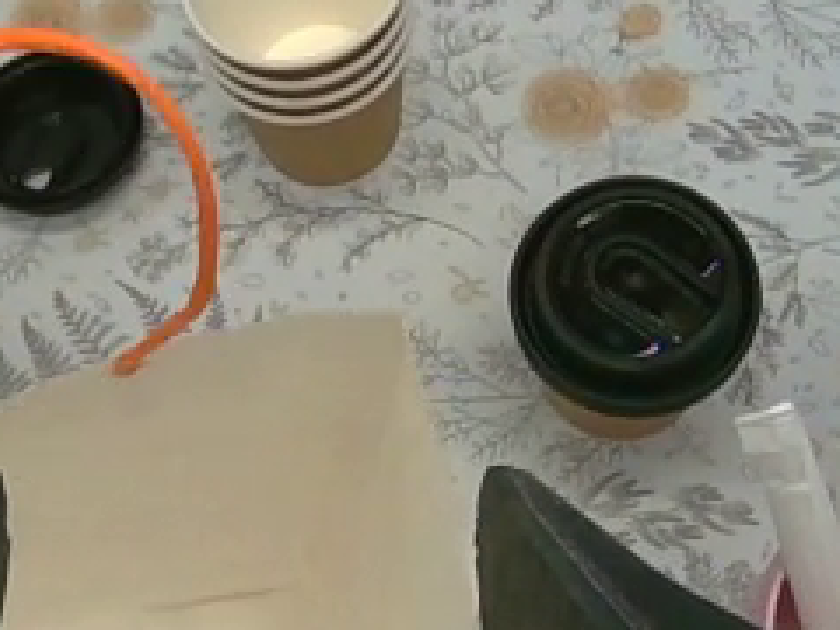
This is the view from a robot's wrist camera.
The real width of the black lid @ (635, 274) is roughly 3.4 inches.
